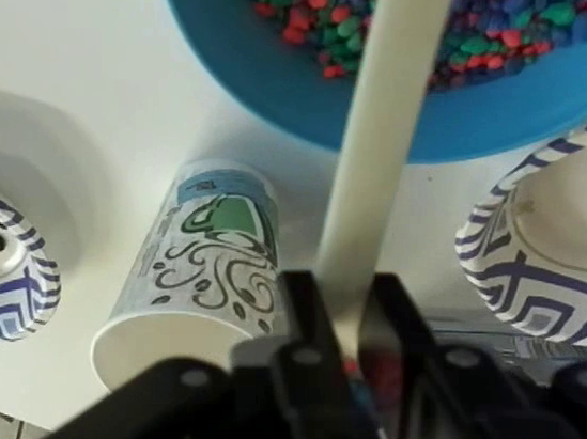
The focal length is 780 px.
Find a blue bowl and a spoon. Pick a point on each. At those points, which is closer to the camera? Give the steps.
Blue bowl: pixel (294, 109), depth ≈ 30.1 cm
Spoon: pixel (389, 92), depth ≈ 14.2 cm
Depths: 14.2 < 30.1
Closer: spoon
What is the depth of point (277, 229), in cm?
39.3
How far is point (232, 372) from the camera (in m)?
0.132
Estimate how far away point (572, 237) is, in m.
0.398
